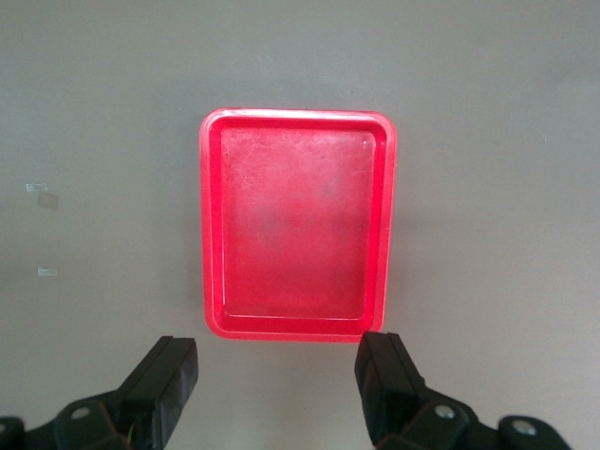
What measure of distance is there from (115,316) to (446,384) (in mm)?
546

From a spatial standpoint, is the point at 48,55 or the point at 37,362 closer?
the point at 48,55

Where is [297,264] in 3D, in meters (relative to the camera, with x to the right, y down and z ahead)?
(-0.004, 0.060, 0.557)

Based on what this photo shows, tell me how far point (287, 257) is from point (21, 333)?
45.3cm

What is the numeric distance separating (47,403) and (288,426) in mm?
408

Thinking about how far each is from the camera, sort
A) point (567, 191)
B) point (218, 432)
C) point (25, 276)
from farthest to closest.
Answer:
point (218, 432) → point (25, 276) → point (567, 191)

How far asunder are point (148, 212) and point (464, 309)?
19.88 inches

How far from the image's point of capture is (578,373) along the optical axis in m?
0.584

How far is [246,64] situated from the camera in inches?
19.80

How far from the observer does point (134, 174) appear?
1.762ft

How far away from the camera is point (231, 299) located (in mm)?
571

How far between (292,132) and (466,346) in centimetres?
43.0

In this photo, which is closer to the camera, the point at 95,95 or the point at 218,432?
the point at 95,95

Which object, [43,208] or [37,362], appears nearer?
[43,208]

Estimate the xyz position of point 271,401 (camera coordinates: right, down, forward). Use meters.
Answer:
(-0.047, 0.292, 0.607)

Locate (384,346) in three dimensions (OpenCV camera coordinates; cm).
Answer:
(4.1, 6.0, 18.0)

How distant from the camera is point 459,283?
55.8 cm

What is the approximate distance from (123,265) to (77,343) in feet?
0.528

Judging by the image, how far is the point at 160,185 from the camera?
1.770 feet

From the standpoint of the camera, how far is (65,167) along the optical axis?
537 millimetres

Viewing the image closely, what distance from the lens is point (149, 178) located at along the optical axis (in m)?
0.538

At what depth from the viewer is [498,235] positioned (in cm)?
54.2

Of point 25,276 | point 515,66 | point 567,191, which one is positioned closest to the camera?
point 515,66
